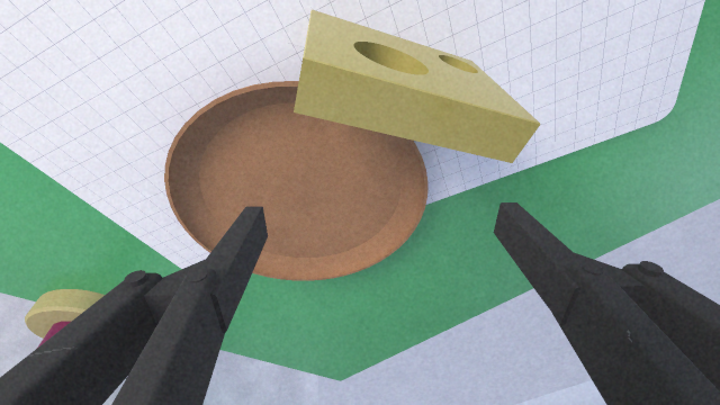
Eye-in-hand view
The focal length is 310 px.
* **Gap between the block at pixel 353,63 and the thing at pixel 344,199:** 1.2 cm
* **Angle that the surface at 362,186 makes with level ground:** 0°
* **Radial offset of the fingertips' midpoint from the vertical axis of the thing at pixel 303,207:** 9.7 cm
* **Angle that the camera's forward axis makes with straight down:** 42°
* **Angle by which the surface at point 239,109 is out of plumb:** 66°
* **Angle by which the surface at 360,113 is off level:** 0°
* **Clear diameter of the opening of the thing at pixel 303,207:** 19.7 cm
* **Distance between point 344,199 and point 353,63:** 15.4 cm
